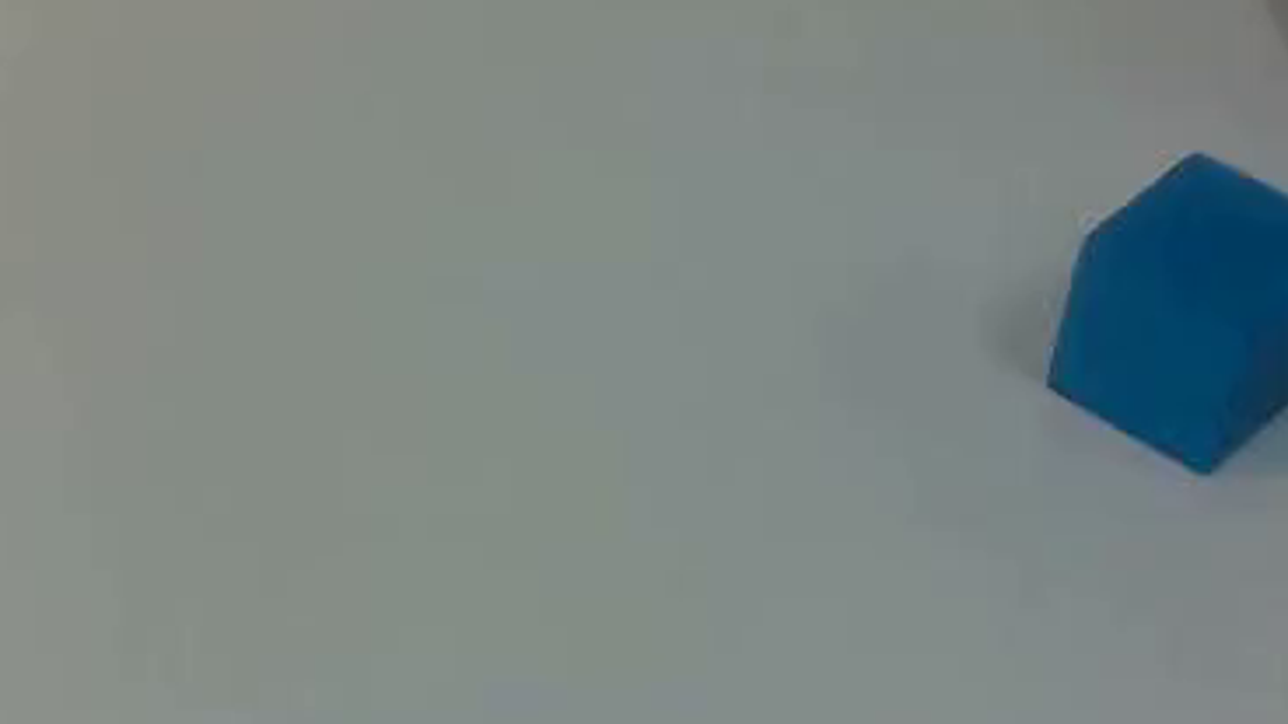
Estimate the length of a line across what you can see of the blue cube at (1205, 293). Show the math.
Physical size ≈ 6.8 cm
Opposite edges: (1137, 434), (1260, 183)
Size in pixels = sqrt((1260 - 1137)^2 + (434 - 183)^2) = 280 px
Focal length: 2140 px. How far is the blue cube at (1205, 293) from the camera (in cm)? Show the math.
Distance from the camera = focal length * physical size / size in pixels = 2140 * 6.8 / 280 = 52.0 cm
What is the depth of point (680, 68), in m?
0.661
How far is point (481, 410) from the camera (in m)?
0.567
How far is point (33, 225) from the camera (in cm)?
62.1
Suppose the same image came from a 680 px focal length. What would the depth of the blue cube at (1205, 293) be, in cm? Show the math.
Distance from the camera = focal length * physical size / size in pixels = 680 * 6.8 / 280 = 16.5 cm
